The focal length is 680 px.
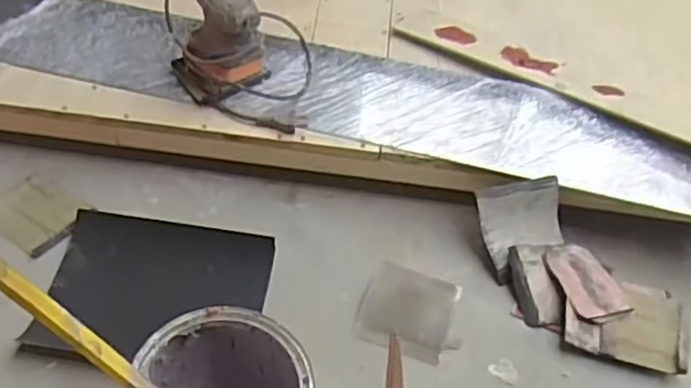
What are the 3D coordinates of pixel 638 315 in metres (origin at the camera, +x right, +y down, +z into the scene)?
(0.374, 0.158, 0.911)

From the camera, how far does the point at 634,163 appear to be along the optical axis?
38.76 inches

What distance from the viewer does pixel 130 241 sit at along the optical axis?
90.6 cm

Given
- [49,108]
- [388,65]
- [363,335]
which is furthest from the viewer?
[388,65]

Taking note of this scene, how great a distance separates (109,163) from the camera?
0.987 metres

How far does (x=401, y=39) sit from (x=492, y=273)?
1.341 feet

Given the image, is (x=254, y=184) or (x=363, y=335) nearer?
(x=363, y=335)

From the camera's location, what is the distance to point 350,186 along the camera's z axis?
1.018 metres

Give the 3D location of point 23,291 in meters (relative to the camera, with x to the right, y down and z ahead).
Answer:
(-0.222, 0.067, 0.451)

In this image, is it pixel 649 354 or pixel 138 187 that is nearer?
pixel 649 354

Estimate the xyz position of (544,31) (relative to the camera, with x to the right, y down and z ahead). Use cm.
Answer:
(32.0, -26.1, 116.7)

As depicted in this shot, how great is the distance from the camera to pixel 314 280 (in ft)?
2.973

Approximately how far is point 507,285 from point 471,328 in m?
0.087

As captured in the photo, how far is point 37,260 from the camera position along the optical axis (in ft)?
2.815

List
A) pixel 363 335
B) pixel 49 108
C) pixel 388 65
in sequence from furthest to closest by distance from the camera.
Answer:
pixel 388 65
pixel 49 108
pixel 363 335

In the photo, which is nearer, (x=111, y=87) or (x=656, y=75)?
(x=111, y=87)

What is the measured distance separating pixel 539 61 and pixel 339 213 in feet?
1.306

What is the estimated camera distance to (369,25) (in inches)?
44.66

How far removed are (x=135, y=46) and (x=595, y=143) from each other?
68.3 cm

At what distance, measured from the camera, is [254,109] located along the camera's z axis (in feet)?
3.201

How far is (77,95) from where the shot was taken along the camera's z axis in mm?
950

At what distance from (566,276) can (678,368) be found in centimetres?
16.5

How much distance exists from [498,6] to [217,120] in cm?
54.7
